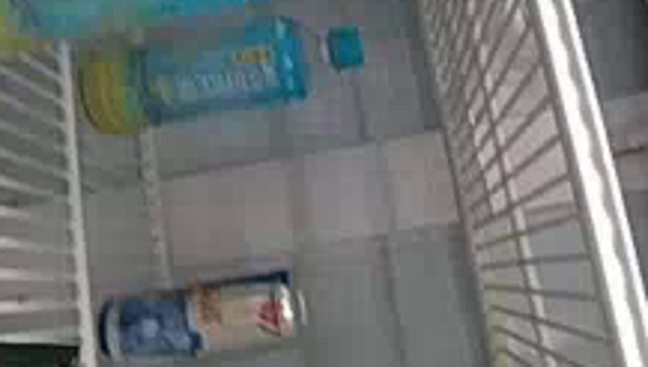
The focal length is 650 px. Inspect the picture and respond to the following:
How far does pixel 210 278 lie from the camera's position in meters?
0.59

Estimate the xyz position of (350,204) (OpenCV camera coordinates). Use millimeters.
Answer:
(24, 18, 586)

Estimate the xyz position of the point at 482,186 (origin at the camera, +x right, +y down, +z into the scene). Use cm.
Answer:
(12.9, 0.2, 53.3)

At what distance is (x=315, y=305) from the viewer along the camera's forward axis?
0.58 m

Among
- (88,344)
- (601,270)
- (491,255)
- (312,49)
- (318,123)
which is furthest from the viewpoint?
(318,123)

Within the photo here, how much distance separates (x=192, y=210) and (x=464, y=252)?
24.8cm

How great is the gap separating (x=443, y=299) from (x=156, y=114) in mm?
293

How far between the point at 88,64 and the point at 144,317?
7.41 inches

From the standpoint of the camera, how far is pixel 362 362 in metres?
0.57

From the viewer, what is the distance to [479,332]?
57.0 cm

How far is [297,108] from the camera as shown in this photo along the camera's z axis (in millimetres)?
618

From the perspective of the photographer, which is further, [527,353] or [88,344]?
[527,353]

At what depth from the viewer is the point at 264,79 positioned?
457mm

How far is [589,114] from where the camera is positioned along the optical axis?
24.6 centimetres

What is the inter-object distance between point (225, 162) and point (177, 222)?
7.1cm

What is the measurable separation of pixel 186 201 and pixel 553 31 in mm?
416

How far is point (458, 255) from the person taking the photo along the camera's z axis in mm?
581

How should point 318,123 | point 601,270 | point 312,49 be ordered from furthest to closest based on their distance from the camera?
point 318,123
point 312,49
point 601,270

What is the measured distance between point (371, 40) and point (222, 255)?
0.810ft

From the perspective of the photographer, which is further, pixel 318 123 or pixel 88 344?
pixel 318 123

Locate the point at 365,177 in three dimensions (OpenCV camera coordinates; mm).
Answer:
(37, -6, 588)

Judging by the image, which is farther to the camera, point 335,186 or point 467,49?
point 335,186

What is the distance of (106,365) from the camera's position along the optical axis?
42.9 cm
